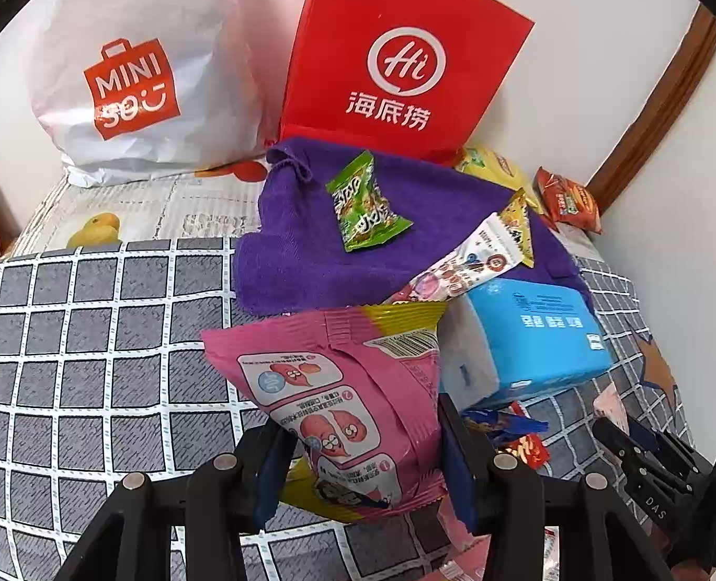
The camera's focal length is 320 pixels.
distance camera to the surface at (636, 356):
32.7cm
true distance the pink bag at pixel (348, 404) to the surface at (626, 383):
39.6cm
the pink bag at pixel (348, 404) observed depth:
8.7cm
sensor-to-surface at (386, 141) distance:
35.4cm
